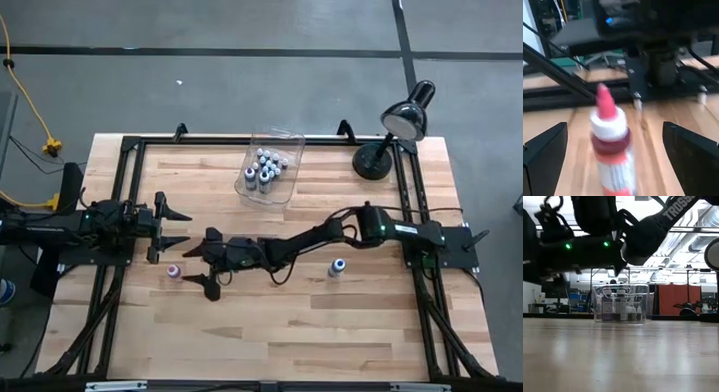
> Guess how far the point at column 678, row 164 is from the lens. Answer in cm. No need to be exact. Just the number.
9
> Compute the depth of the point at column 713, row 75 in camera coordinates. Answer in cm. No need to be exact. Just the number.
34
> Give the 3D distance separating the point at column 678, row 164 and the pink bottle at column 611, row 143. Answer in cm. No need to be exact. Just the number.
6
> How far off is the pink bottle at column 611, row 143 from whoever took this picture, in cm? No need to be exact. Just the number.
14
> In this picture, how far from the camera is the point at column 574, row 45, in cm? No need to be exact. Just the number.
57
> Tell me how far it is between the point at column 699, row 48 and the point at column 633, row 164. Answer in cm. No need to be exact. Just the number.
301
> Is it the case that the point at column 633, row 164 is closer to the camera than the point at column 547, row 185? (yes/no)
no
> checking depth order, the point at column 699, row 48 or the point at column 552, row 177 nearer the camera?
point at column 552, row 177
